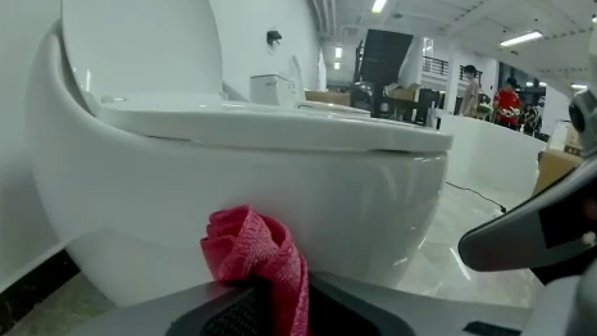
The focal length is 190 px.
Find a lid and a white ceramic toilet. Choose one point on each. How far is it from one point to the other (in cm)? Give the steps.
Lid: at (224, 123), depth ≈ 10.0 cm
White ceramic toilet: at (141, 148), depth ≈ 10.9 cm
Gap in the image plane ≈ 6.1 cm
Depth gap = 10.9 − 10.0 = 0.9 cm
Straight-line distance = √(gap in the image plane² + depth gap²) = √(6.1² + 0.9²) = 6.2 cm
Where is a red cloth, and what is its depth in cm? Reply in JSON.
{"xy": [244, 244], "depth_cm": 8.2}
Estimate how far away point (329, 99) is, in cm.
210.8
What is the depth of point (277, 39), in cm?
158.7
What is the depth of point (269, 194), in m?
0.107
